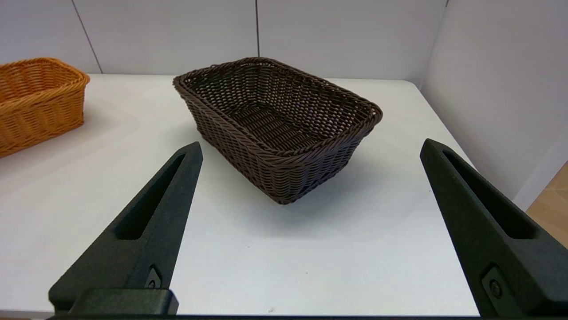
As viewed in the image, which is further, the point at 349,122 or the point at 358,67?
the point at 358,67

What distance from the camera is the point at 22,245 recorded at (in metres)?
0.332

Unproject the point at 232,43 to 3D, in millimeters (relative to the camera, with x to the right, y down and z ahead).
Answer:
(-122, -275, 671)

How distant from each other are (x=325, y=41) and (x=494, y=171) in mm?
428

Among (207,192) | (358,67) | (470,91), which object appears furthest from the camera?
(358,67)

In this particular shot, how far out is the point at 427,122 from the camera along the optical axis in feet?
1.757

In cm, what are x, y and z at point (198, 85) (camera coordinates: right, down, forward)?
(-14.8, -13.0, 49.1)

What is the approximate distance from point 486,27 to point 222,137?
47.6cm

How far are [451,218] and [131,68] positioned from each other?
81.2cm

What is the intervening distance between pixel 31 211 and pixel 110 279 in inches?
16.68

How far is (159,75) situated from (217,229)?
533 millimetres

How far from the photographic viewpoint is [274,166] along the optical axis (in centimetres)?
30.4

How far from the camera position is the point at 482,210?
8.3 cm

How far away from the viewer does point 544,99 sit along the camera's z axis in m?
0.368

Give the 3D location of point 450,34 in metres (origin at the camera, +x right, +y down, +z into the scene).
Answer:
(0.343, -0.261, 0.590)

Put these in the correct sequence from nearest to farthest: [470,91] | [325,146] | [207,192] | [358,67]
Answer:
[325,146] → [207,192] → [470,91] → [358,67]

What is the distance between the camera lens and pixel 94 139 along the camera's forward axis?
1.641 ft

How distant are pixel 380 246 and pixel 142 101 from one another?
21.68 inches

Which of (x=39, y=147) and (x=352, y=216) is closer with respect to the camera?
(x=352, y=216)

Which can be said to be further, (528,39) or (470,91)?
(470,91)

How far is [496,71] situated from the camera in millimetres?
454

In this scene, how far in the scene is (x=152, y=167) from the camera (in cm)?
43.7

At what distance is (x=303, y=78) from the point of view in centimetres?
48.6
